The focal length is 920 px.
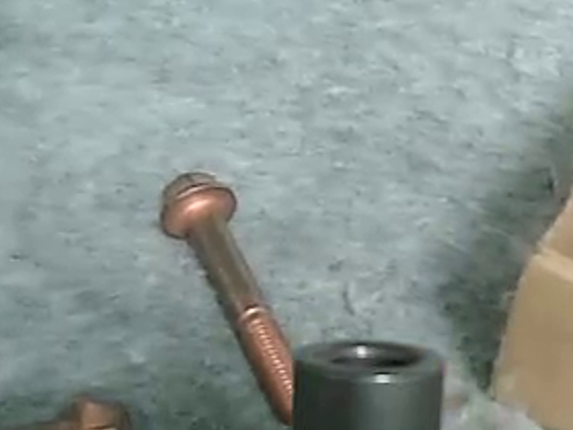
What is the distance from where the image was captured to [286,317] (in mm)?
233

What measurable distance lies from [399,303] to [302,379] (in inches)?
4.85

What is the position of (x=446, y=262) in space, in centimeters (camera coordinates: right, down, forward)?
(4.3, 1.3, 24.7)

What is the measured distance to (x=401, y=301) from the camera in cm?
23.7

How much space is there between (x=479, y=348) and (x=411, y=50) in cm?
12.5

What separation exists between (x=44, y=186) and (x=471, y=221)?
11.7cm

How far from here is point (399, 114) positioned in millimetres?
290

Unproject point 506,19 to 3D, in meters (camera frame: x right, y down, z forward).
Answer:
(0.078, -0.070, 0.329)

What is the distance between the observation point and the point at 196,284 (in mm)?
241

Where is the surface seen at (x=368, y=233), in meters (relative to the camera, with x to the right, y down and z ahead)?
(0.022, 0.005, 0.254)

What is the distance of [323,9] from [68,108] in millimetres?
95

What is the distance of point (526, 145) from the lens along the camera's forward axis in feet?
0.92

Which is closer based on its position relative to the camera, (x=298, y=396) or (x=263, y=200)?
(x=298, y=396)

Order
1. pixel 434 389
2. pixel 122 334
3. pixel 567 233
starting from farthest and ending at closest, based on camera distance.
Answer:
pixel 122 334, pixel 567 233, pixel 434 389

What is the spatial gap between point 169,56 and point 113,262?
88 mm

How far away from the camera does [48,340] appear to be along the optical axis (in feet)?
0.75

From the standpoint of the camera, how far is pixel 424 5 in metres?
0.33

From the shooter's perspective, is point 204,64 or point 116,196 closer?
point 116,196

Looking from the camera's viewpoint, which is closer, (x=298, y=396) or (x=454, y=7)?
(x=298, y=396)

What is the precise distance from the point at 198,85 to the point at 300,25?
0.154 ft

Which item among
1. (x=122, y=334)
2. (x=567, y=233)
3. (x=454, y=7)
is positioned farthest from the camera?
(x=454, y=7)

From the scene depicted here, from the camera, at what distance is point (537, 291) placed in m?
0.18

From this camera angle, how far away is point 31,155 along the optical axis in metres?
0.27
